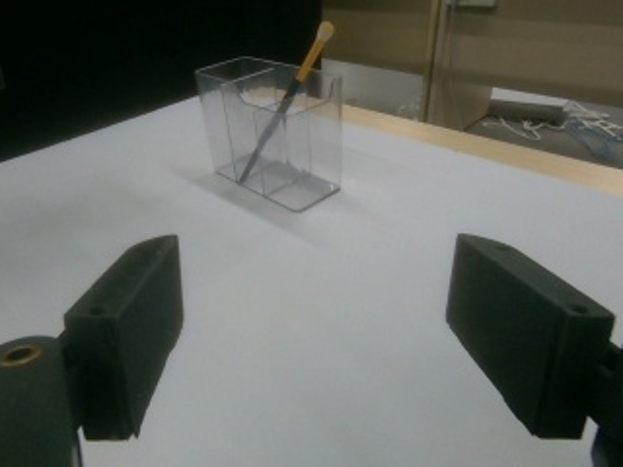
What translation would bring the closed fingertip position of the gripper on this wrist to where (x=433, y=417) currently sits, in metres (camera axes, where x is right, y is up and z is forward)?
(0.058, -0.082, 0.095)

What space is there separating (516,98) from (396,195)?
2130 mm

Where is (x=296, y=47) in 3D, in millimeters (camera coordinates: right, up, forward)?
(-46, 564, 1279)

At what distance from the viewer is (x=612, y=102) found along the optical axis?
1.421 metres

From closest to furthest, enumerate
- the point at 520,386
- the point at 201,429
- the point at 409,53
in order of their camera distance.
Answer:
the point at 520,386, the point at 201,429, the point at 409,53

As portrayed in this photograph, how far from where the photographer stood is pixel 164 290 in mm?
87

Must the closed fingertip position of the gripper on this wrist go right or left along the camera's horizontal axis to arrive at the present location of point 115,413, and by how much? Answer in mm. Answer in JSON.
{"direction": "left", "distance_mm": 32}

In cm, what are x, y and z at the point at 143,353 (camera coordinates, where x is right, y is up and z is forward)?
(-3.1, -2.2, 7.5)

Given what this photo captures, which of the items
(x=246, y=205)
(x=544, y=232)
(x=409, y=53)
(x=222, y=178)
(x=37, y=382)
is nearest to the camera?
(x=37, y=382)

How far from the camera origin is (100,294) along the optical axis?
0.071 meters

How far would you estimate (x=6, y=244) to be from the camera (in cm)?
33.1

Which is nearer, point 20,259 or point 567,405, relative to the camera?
point 567,405

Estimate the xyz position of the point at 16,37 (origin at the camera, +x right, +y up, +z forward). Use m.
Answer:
(-0.475, 0.316, 0.640)

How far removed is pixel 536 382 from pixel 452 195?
0.315m

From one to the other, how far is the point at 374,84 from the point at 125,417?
96.78 inches

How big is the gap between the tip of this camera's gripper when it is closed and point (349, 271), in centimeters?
18.7

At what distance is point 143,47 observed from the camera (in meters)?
0.829

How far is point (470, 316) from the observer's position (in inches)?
3.59

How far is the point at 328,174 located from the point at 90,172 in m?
0.257

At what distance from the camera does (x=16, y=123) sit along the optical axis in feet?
2.262

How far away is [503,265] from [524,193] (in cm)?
32.4

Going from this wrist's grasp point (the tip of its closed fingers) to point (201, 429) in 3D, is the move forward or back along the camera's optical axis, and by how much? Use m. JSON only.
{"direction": "forward", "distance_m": 0.091}

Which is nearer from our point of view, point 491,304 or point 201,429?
point 491,304

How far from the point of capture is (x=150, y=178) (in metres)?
0.417

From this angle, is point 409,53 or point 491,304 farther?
point 409,53

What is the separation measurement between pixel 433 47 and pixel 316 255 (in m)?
1.559

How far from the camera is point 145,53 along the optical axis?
2.750ft
